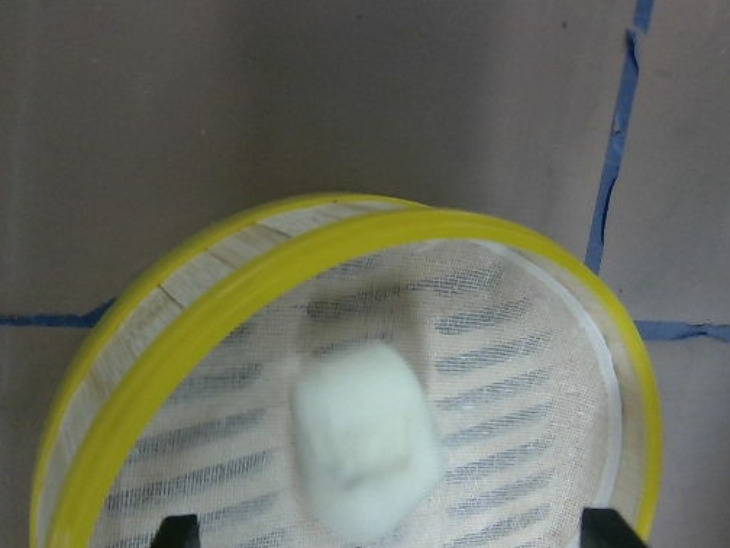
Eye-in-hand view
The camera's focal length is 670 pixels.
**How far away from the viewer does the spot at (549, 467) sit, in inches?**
10.0 in

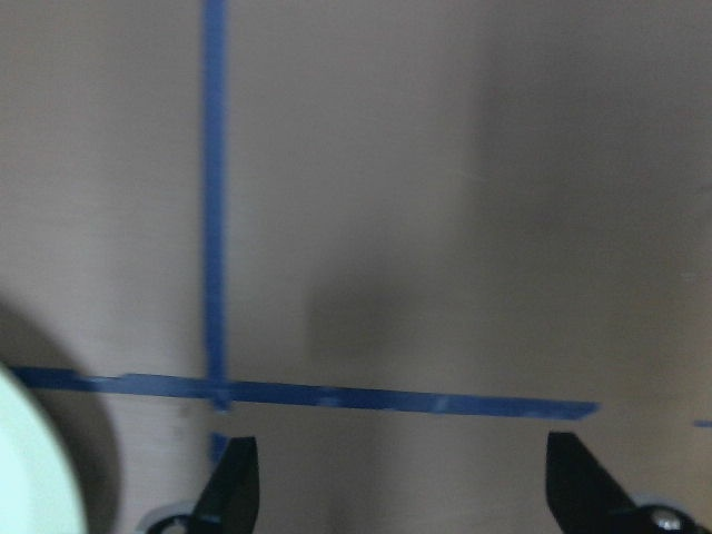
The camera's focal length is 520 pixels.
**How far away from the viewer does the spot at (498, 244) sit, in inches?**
9.6 in

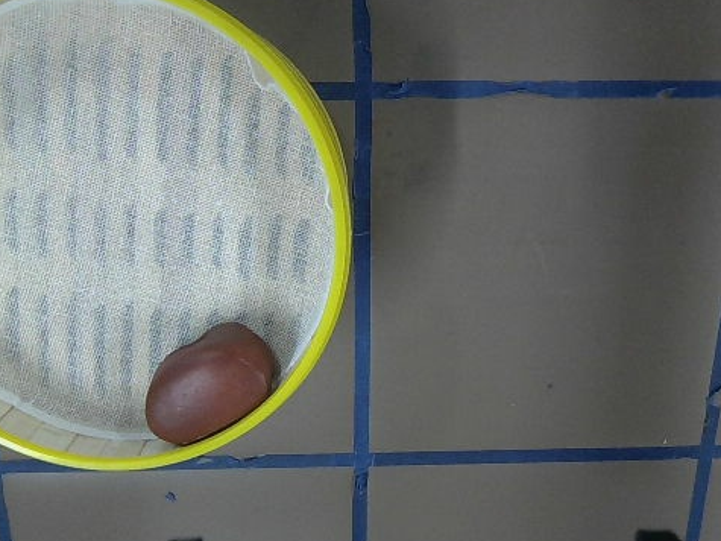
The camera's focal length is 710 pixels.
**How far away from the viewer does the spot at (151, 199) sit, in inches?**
13.3 in

